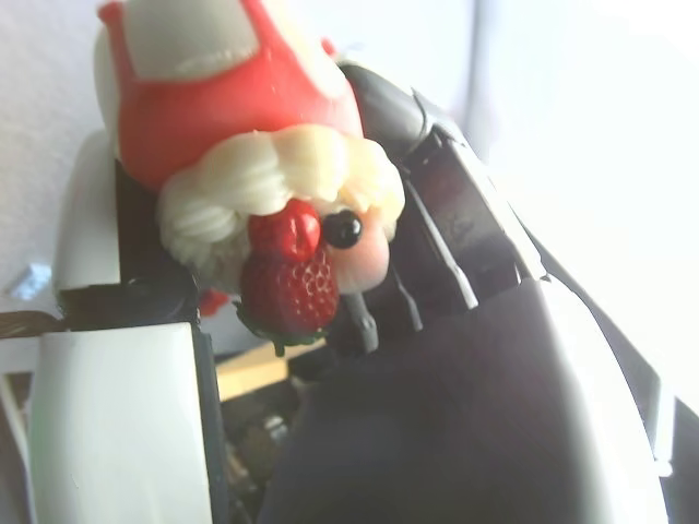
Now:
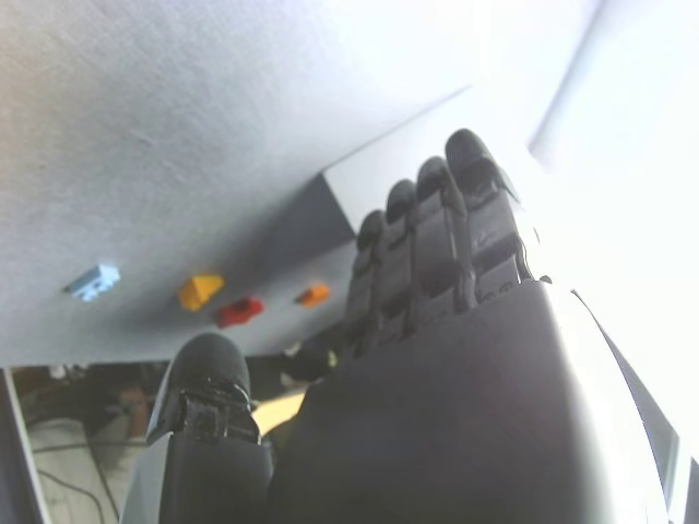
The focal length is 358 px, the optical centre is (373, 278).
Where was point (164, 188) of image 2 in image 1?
[64, 180]
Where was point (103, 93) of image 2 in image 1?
out of view
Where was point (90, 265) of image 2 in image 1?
[22, 266]
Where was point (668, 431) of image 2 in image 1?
[648, 373]
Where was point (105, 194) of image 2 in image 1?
[6, 192]
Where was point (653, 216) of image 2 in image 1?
[587, 152]
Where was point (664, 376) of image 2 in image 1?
[636, 317]
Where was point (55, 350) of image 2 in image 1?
[21, 356]
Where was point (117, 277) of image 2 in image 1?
[51, 275]
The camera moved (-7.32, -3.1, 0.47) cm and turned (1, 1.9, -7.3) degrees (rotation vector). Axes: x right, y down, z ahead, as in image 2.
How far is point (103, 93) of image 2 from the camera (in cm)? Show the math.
Same point in image 1: out of view, so can't triangulate
Estimated depth ≈ 15.7 cm
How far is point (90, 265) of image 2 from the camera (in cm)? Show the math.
Same point in image 1: (22, 266)
Lens distortion: too large to triangulate
Estimated depth ≈ 25.8 cm
